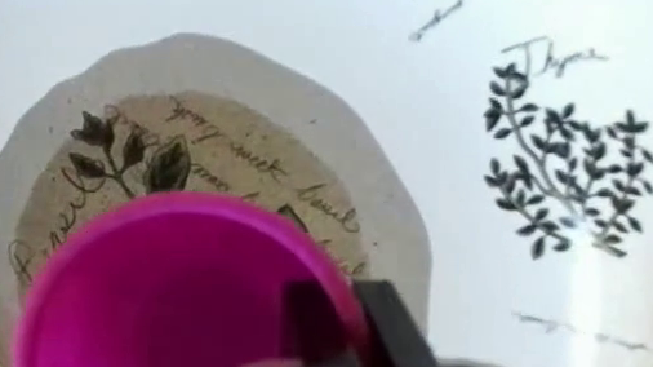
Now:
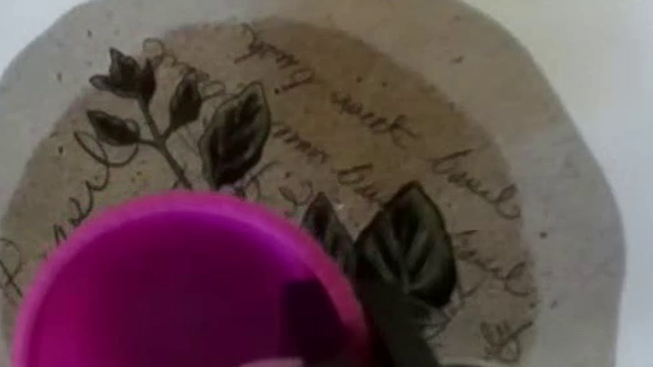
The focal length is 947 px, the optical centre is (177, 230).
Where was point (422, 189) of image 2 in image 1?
[293, 210]
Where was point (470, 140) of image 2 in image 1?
[323, 177]
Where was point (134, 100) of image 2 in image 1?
[100, 146]
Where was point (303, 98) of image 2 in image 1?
[211, 147]
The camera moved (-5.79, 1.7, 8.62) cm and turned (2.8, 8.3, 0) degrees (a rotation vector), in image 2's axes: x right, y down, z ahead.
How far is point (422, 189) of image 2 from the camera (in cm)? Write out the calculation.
In image 1: (293, 210)
Lens distortion: small
With the camera's turn undone = (293, 210) rotated by (-2.8, -8.3, 0) degrees = (155, 256)
Disparity in x = 155 − 422 = -267 px
Pixels from centre = 155 − 177 = -22 px
Depth = (focal length × move right − pixels from centre × move ahead) ÷ disparity = (947 × (-5.79) − (-22) × 8.62) ÷ (-267) = (-5483.13 − (-189.64)) ÷ (-267) = -5293.49 ÷ (-267) = 19.8 cm
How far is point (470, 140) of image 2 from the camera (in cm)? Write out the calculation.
In image 1: (323, 177)
Lens distortion: small
With the camera's turn undone = (323, 177) rotated by (-2.8, -8.3, 0) degrees = (185, 224)
Disparity in x = 185 − 470 = -285 px
Pixels from centre = 185 − 177 = 8 px
Depth = (focal length × move right − pixels from centre × move ahead) ÷ disparity = (947 × (-5.79) − 8 × 8.62) ÷ (-285) = (-5483.13 − 68.96) ÷ (-285) = -5552.09 ÷ (-285) = 19.5 cm
